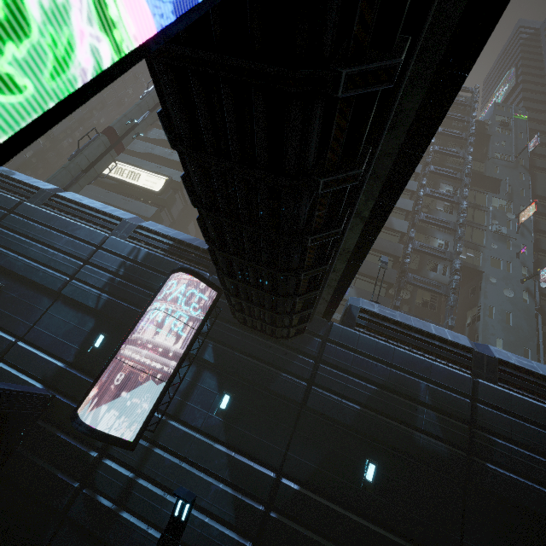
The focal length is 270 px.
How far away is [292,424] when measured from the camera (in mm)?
10234

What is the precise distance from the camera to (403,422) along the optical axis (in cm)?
1014

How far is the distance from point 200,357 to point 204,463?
3656 mm

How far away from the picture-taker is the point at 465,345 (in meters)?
12.0

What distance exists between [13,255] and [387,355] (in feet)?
60.1

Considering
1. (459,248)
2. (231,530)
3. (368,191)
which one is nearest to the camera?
(368,191)

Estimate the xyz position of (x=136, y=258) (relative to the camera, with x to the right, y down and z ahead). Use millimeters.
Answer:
(-6741, -740, 13523)

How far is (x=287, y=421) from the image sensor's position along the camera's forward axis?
10289mm

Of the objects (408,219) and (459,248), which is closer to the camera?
(459,248)

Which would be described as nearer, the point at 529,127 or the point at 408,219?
the point at 408,219

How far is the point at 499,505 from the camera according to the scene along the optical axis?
29.9 ft

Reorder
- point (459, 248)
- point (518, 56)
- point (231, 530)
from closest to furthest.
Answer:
point (231, 530), point (459, 248), point (518, 56)

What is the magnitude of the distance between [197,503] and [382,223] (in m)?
10.4

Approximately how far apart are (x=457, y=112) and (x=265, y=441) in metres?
51.8

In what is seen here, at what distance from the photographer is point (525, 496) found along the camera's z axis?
9.05 meters

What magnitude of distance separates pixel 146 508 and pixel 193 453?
199cm

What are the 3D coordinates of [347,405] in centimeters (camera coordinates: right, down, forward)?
(283, 503, 1036)

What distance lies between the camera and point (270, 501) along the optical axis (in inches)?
367

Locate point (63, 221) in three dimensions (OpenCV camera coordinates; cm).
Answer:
(-1122, -277, 1462)

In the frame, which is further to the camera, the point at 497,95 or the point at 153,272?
the point at 497,95

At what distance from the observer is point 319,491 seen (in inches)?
372

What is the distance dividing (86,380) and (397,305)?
72.9ft

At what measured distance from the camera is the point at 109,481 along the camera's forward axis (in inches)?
363
